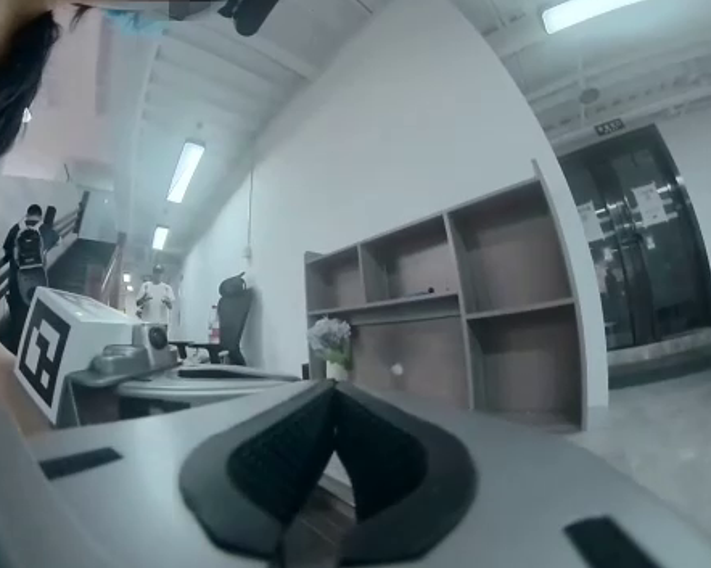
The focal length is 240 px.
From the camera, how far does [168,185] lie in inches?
99.08

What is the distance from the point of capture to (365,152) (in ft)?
3.322

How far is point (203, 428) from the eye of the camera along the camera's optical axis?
62 mm

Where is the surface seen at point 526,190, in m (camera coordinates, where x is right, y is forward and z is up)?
(0.407, 0.482, 0.214)

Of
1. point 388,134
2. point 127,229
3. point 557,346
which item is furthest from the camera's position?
point 127,229

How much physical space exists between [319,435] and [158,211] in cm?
433.8

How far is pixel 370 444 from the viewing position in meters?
0.087

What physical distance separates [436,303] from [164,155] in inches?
120.74

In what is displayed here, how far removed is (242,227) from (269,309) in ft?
3.065

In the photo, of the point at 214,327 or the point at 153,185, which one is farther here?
the point at 153,185

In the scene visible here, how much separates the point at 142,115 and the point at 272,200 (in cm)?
167.3

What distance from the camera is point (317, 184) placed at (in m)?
1.252

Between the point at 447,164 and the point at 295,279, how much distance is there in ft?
3.177

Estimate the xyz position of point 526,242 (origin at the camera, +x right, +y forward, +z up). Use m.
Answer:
(0.446, 0.552, 0.103)

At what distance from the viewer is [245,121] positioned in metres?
1.909

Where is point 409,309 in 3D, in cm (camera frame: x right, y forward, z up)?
(17.2, 76.9, -8.3)

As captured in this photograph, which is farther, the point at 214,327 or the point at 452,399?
the point at 214,327

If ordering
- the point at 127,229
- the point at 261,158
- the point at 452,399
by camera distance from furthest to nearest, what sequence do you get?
the point at 127,229
the point at 261,158
the point at 452,399

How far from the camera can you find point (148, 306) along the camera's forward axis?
2.558 metres

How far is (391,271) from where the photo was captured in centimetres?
85.2

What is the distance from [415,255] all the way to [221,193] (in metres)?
2.847

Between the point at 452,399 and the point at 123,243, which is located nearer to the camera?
the point at 452,399

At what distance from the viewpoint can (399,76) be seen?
0.884 m
